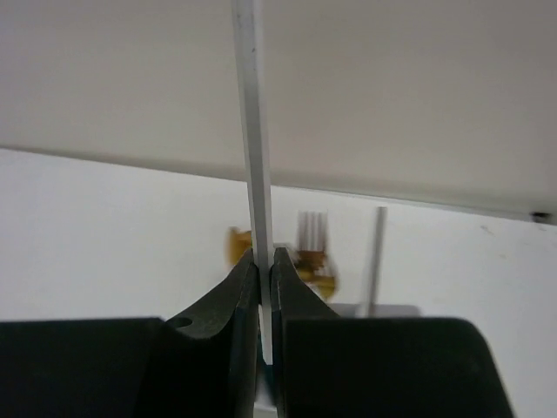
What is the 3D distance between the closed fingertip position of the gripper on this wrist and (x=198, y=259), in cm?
32.1

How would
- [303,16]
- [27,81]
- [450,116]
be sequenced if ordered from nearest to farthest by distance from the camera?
[303,16] → [450,116] → [27,81]

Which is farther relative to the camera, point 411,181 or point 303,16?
point 411,181

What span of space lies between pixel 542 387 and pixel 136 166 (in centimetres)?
60.3

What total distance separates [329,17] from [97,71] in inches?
10.80

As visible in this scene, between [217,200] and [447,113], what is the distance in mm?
316

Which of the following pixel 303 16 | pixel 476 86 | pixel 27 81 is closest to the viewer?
pixel 303 16

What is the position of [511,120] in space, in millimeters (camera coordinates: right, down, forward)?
(253, -99, 372)

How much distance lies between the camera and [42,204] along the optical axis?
498mm

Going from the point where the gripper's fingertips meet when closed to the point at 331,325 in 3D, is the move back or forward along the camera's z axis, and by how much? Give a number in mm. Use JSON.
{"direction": "back", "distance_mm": 116}

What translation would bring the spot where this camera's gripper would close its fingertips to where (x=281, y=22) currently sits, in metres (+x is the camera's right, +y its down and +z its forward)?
(0.006, -0.195, 0.168)

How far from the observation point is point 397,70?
0.342 meters

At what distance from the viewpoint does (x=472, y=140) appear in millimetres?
404

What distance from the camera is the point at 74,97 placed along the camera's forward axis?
1.436 feet

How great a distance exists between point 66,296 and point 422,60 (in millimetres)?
484

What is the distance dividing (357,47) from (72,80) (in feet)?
1.112

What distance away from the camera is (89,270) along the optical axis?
1.450ft

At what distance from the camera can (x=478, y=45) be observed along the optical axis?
309 mm

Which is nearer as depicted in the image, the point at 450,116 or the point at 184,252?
the point at 450,116

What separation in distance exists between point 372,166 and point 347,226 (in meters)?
0.089

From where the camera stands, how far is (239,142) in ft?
1.529

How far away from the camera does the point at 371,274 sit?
17.27 inches

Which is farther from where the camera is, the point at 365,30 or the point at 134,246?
the point at 134,246

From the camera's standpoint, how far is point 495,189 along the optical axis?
47.1 centimetres

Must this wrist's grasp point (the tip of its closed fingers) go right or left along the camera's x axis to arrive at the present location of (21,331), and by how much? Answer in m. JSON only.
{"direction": "left", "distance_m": 0.020}

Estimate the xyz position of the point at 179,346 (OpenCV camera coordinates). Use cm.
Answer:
(-1.1, 1.5, 3.9)

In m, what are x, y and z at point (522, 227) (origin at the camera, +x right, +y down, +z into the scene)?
(0.339, 0.023, 0.475)
